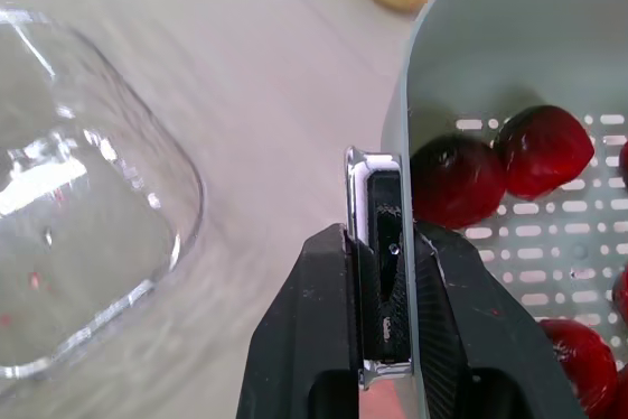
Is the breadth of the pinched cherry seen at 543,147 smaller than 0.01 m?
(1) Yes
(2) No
2
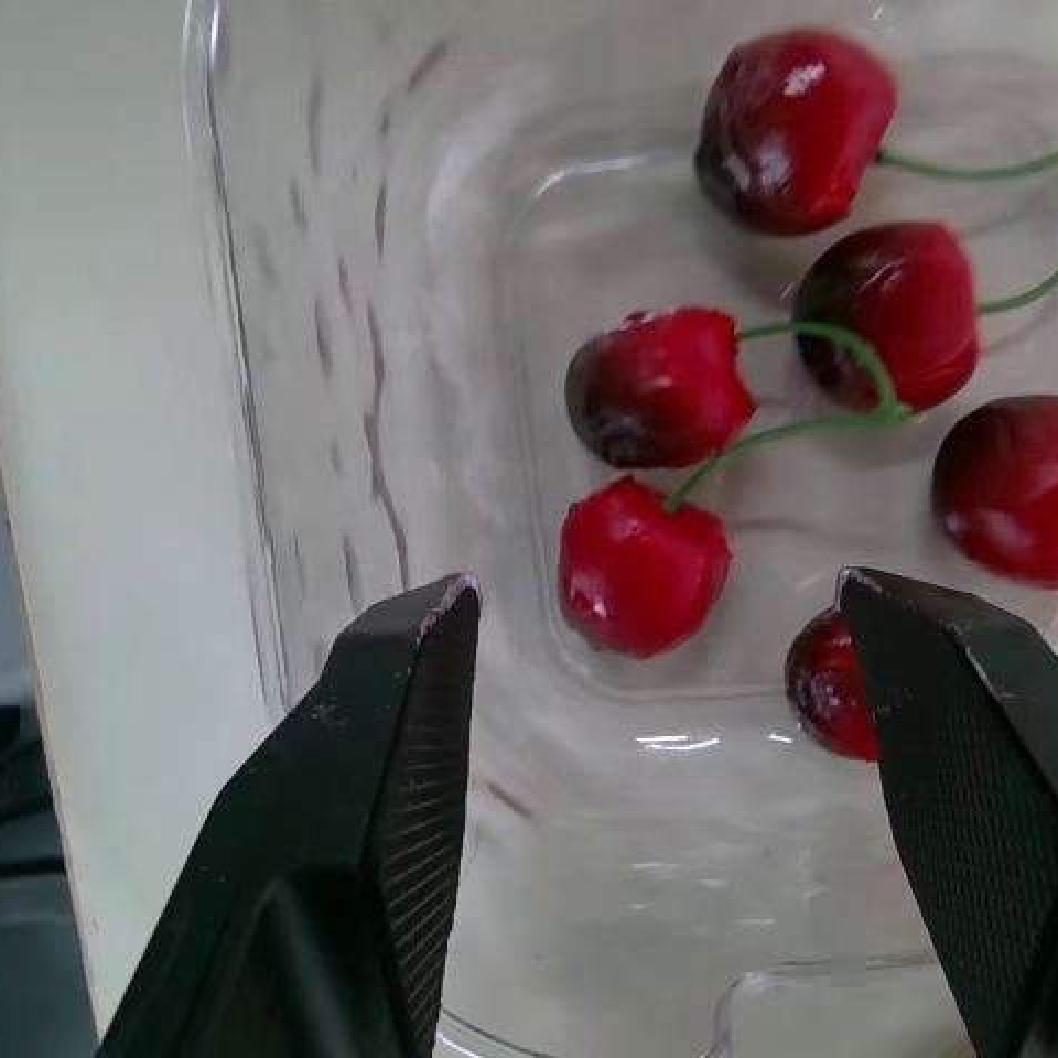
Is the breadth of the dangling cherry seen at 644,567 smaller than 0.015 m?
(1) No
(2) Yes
1
